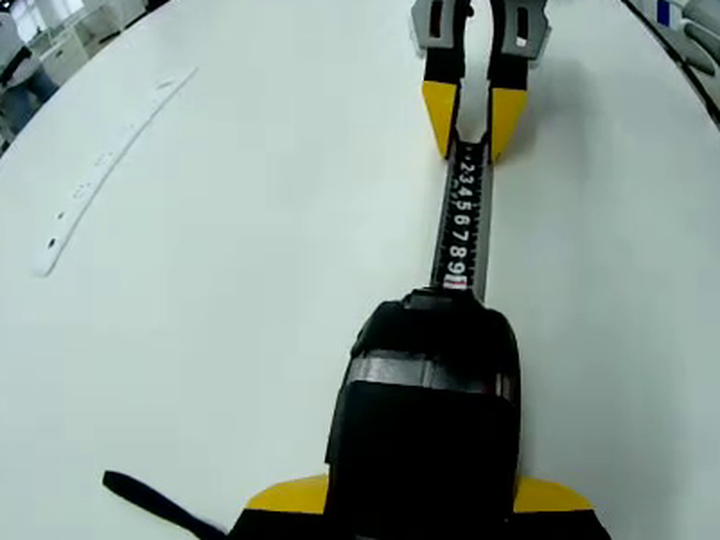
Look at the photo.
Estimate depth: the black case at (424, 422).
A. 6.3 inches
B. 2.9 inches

B

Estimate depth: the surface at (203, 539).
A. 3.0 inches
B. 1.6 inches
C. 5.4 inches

C

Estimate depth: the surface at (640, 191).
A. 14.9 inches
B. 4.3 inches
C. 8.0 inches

C

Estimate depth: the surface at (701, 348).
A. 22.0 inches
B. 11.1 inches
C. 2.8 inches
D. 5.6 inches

D

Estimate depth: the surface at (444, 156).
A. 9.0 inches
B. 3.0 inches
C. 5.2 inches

A

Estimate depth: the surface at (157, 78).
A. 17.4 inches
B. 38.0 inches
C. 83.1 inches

A

